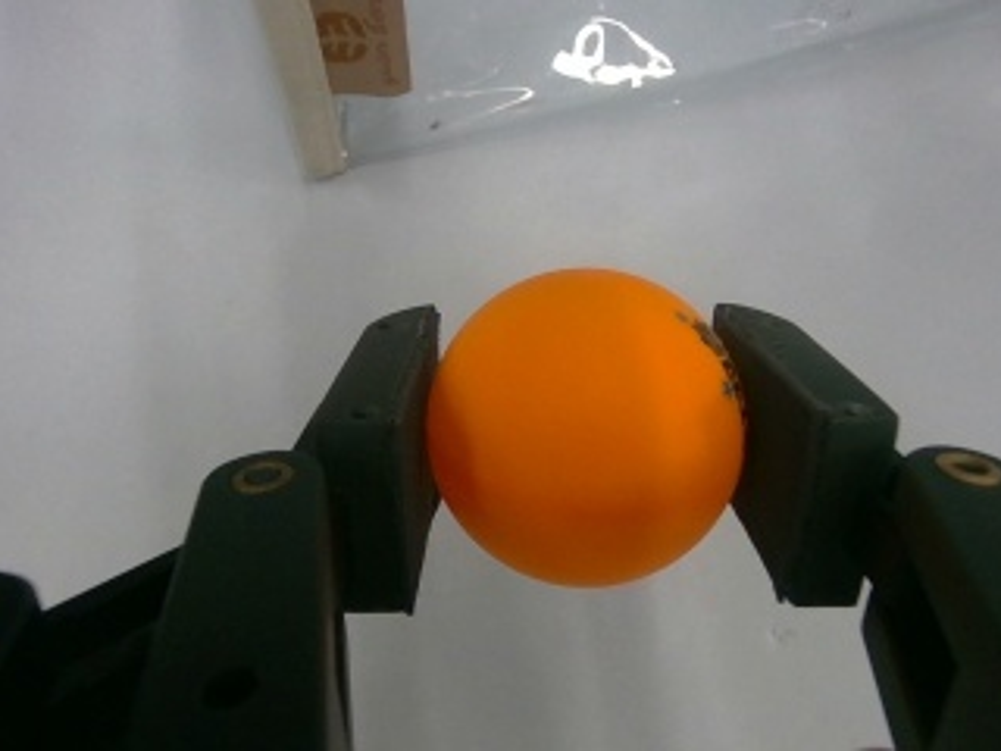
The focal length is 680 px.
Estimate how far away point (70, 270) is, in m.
0.175
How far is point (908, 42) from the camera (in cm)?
17.7
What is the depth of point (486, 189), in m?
0.174
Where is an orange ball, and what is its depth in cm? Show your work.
Position in the image: (586, 414)
Endpoints: (584, 270), (584, 583)
Size in pixels = 583 - 270 = 313 px
True size ≈ 4.1 cm
Depth = focal length × true size / size in pixels = 680 × 4.1 / 313 = 8.9 cm
